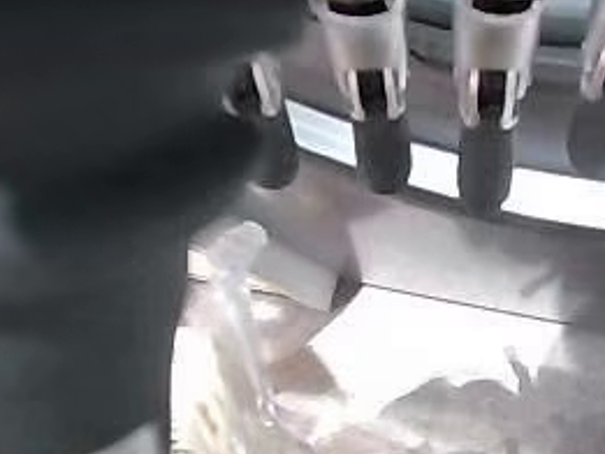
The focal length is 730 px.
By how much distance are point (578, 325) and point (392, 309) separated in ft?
0.605

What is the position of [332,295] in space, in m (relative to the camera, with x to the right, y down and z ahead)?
(0.031, 0.069, 0.746)

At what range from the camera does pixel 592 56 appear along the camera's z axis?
144 millimetres

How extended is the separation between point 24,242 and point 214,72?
1.9 centimetres

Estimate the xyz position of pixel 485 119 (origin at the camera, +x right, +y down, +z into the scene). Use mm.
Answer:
(40, -23, 162)

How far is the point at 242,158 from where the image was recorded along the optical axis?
0.066m

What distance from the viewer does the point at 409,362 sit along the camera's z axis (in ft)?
2.131

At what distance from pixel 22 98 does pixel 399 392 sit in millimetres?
618

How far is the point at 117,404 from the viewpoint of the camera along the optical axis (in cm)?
6.6

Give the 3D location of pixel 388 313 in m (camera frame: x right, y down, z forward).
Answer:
(0.081, 0.082, 0.692)

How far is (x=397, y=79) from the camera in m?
0.158

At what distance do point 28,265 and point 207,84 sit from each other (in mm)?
19

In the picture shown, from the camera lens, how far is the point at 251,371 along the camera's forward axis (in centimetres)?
16.0

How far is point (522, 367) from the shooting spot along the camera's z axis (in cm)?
58.2

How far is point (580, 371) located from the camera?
21.82 inches

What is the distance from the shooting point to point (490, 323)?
2.028 ft
